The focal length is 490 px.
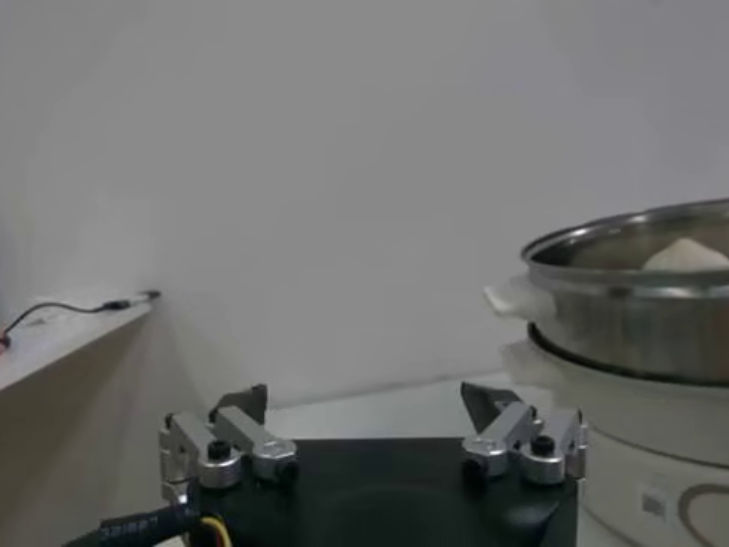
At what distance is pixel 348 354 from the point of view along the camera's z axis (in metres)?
0.76

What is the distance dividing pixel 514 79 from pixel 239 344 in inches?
21.91

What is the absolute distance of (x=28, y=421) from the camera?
808 millimetres

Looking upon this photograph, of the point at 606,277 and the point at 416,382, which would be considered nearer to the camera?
the point at 606,277

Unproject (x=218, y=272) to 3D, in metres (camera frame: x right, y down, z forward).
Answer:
(-0.227, -0.001, 0.749)

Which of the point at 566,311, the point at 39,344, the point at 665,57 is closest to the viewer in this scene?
the point at 566,311

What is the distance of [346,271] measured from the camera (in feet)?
2.43

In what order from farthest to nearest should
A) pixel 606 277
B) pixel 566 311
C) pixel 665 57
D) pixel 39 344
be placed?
pixel 665 57 > pixel 39 344 > pixel 566 311 > pixel 606 277

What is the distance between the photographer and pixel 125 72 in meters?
0.70

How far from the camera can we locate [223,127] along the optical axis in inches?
27.94

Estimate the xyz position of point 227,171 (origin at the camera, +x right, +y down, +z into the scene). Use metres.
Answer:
(-0.204, -0.151, 0.721)

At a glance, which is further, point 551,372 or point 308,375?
point 308,375

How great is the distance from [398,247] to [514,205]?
0.17 meters

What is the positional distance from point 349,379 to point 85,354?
44.0cm

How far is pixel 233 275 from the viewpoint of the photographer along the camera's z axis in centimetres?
74.9

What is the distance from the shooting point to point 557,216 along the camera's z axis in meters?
0.71

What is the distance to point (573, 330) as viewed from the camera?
370mm

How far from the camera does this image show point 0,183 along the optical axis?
0.74m

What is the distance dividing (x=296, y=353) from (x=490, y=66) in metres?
0.50

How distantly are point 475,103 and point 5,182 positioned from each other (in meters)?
0.73

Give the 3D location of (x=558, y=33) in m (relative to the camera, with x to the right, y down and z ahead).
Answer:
(0.257, -0.317, 0.666)

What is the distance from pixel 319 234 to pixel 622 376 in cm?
48.1
